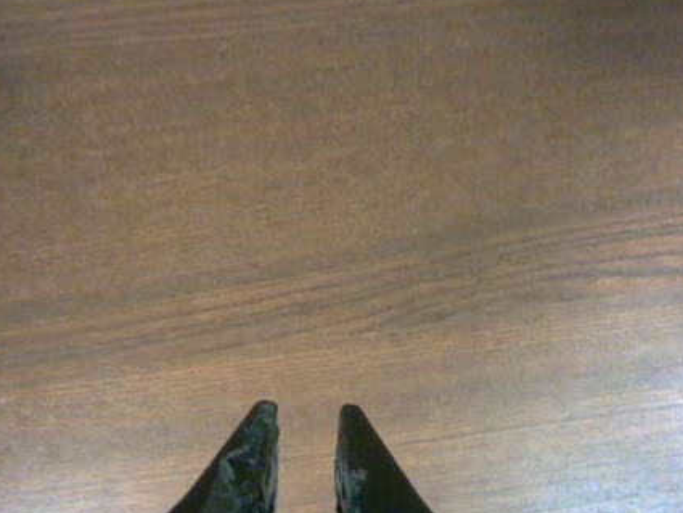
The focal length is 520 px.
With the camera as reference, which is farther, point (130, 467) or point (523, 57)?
point (523, 57)

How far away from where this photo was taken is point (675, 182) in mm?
293

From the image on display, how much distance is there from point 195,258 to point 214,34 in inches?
4.87

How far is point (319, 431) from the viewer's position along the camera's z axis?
0.276 meters

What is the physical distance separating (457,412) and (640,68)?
21.6 centimetres

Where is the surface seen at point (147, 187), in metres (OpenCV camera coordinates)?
(-0.105, -0.037, 0.276)

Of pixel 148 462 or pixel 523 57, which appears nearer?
pixel 148 462

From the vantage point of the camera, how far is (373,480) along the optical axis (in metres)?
0.067

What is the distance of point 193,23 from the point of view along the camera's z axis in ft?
0.924

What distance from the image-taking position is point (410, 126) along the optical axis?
0.286 meters

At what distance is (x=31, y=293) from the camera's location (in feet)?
0.886

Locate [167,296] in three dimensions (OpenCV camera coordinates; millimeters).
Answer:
(-93, 21, 274)

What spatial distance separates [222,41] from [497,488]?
0.282m

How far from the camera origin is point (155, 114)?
0.278m

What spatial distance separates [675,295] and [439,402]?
5.58 inches

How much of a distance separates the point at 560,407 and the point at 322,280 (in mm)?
144

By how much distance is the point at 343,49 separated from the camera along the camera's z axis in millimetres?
286

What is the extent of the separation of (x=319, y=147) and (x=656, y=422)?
0.766 ft

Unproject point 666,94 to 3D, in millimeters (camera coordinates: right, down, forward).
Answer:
(180, -91, 295)

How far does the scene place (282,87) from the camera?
28.3cm
